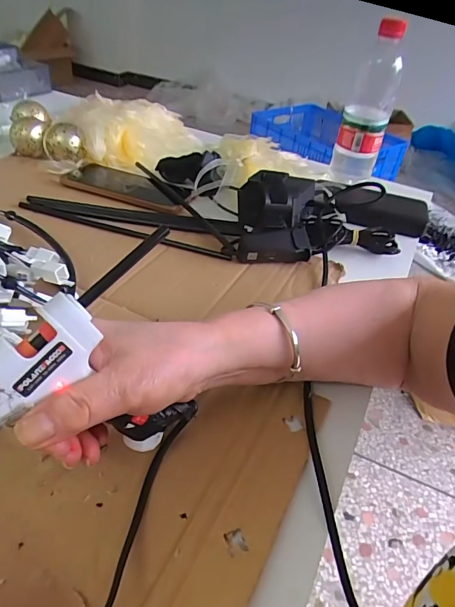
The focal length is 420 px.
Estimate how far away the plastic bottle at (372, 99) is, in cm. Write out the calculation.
Endpoints: (397, 17), (345, 182)
Real size ~ 23.8 cm
Apparent size = sqrt((397 - 345)**2 + (182 - 17)**2) = 173 px
Distance = focal length * real size / apparent size = 420 * 23.8 / 173 = 57.8 cm
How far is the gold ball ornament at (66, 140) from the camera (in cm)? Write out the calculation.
Endpoints: (43, 142), (83, 142)
Real size ~ 5.8 cm
Apparent size = 83 - 43 = 40 px
Distance = focal length * real size / apparent size = 420 * 5.8 / 40 = 60.9 cm
